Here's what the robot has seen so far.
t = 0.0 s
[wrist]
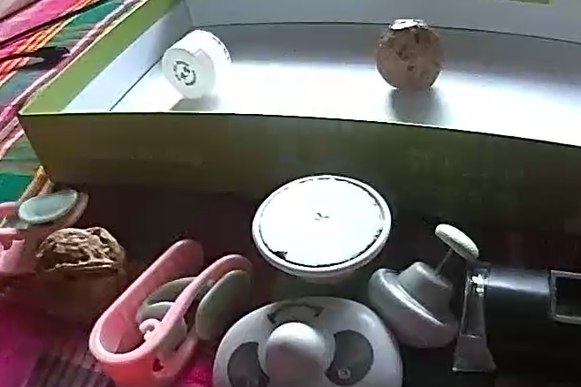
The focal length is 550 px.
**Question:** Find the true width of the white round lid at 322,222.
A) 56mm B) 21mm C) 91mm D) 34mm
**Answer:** D

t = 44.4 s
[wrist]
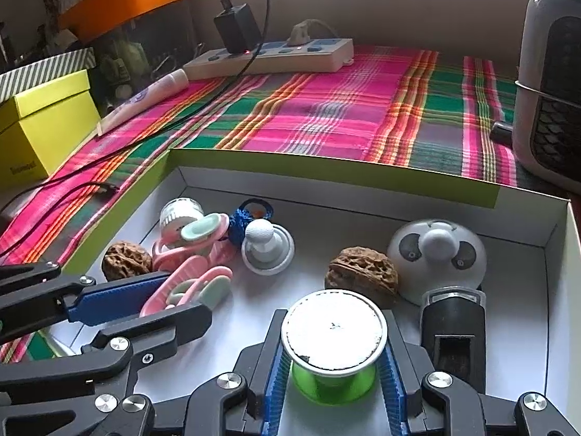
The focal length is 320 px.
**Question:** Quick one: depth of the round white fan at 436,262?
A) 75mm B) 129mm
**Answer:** B

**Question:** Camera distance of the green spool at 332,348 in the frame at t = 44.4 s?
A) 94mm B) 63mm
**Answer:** A

